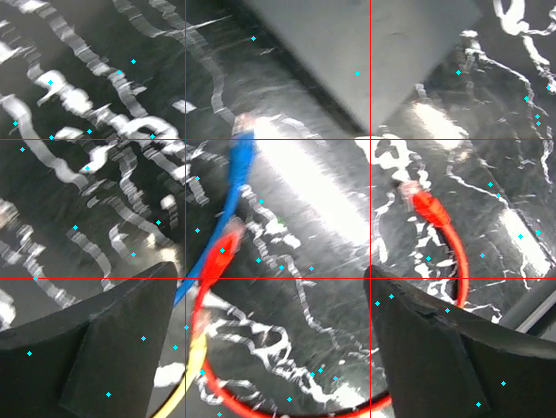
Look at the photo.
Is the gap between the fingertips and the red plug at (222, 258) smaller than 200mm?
Yes
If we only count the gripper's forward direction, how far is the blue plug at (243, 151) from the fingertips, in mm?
100mm
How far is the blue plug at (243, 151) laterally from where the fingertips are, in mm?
Left 18mm
